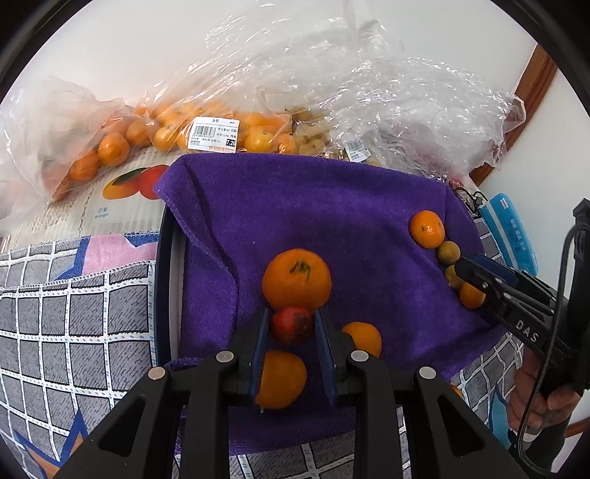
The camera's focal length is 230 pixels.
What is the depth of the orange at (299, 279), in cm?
13.7
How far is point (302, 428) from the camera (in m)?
0.110
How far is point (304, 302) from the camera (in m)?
0.127
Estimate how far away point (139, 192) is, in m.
0.174
